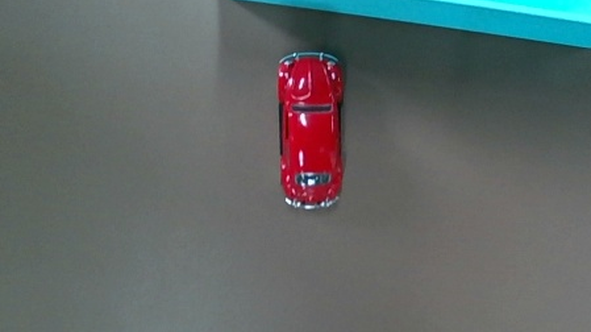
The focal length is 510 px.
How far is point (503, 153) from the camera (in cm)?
41.3
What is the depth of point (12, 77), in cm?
36.0
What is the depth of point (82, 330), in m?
0.395
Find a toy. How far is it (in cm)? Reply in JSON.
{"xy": [312, 129], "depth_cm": 36.3}
